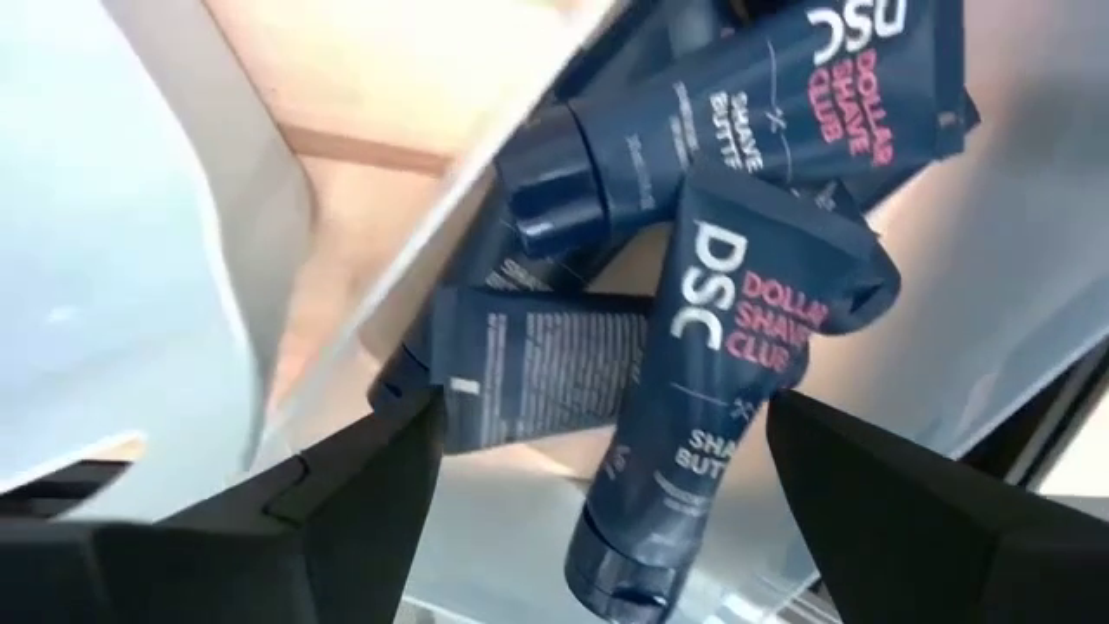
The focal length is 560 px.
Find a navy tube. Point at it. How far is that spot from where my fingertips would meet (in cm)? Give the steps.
Where the fingertips would meet: at (610, 411), depth ≈ 10.9 cm
Navy tube: at (787, 103), depth ≈ 10.9 cm
Forward = object depth - fingertip depth = 10.9 - 10.9 = 0.0 cm
Right of the fingertips ≈ 3.5 cm
Down from the fingertips ≈ -6.0 cm
Distance = √(forward² + right² + down²) = √(0.0² + 3.5² + (-6.0)²) = 6.9 cm
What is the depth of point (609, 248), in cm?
14.4
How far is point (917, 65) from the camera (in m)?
0.112
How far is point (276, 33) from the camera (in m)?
0.127
